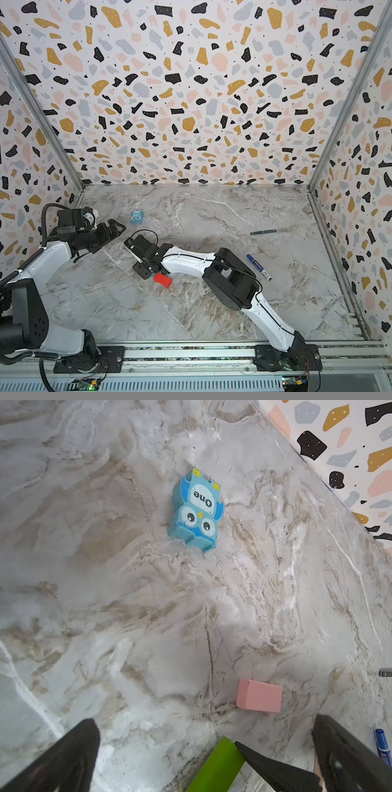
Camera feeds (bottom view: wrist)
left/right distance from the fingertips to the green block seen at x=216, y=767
Roughly 0.4in right for the green block seen at x=216, y=767.

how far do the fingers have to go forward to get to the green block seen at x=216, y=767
I'd say 2.5in.

